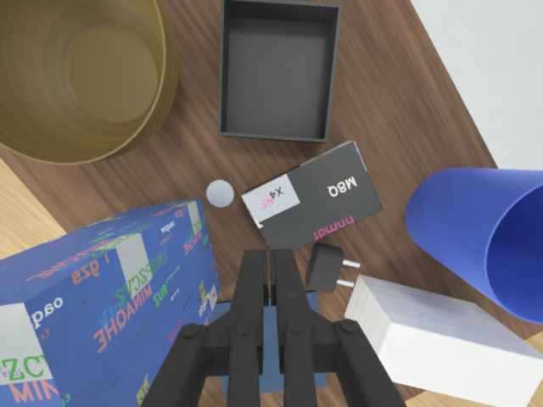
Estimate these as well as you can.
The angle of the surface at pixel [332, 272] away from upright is 90 degrees.
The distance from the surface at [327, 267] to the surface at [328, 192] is 6.6cm.
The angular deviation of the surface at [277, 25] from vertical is 89 degrees.
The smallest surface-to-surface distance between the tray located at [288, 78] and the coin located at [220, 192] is 3.7cm.
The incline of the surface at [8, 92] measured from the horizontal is 68 degrees.
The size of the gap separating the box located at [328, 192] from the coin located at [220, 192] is 1.0cm.
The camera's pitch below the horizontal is 79 degrees.
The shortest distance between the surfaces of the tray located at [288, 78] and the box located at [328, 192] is 0.7cm.
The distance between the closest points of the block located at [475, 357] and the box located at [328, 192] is 5.9cm.
